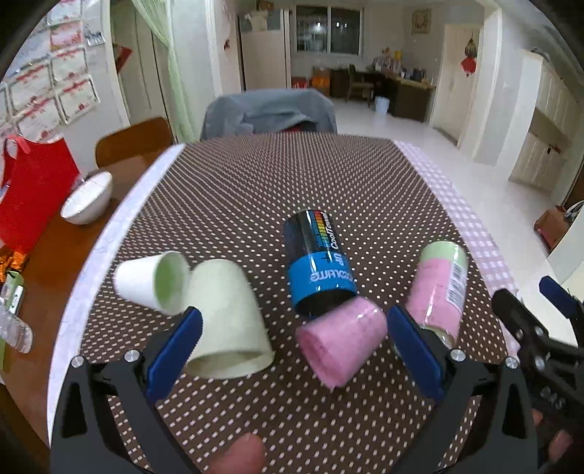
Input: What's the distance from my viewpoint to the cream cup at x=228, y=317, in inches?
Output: 6.6
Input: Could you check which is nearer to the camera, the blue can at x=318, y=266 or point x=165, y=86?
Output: blue can at x=318, y=266
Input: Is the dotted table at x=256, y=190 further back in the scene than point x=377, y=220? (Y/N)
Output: Y
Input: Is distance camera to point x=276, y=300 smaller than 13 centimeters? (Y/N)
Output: N
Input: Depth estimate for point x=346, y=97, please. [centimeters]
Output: 351.6
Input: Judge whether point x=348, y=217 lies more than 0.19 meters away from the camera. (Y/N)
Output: Y
